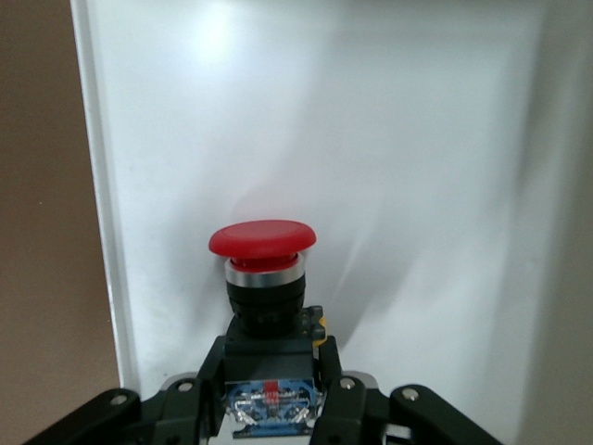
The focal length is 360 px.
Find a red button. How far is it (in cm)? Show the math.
Pixel: (262, 240)
Endpoints: (212, 251), (315, 239)
Size in pixels = sqrt((315 - 212)^2 + (251 - 239)^2) = 104 px
True size ≈ 4.3 cm
Distance from the camera = focal length * true size / size in pixels = 360 * 4.3 / 104 = 14.9 cm
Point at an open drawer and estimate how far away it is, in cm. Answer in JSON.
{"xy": [389, 139], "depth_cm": 17.7}
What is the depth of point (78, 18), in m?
0.158
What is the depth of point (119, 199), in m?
0.178
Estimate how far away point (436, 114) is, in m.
0.174
